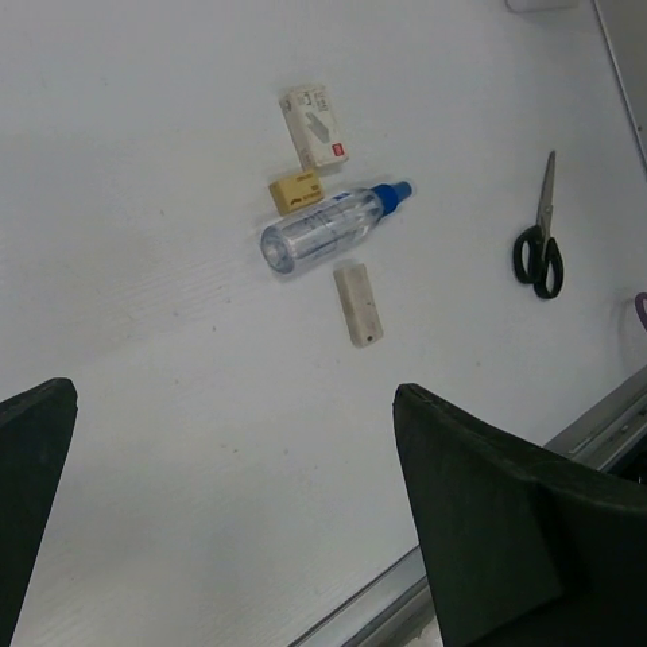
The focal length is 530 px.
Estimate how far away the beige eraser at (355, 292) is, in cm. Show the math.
Physical size ≈ 5.5 cm
Edges: (348, 265), (369, 343)
Apparent size = √((369 − 348)² + (343 − 265)²) = 81 px
Depth = focal length × physical size ÷ apparent size = 530 × 5.5 ÷ 81 = 36.0 cm
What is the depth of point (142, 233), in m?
0.301
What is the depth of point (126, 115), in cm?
30.5
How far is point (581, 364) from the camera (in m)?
0.493
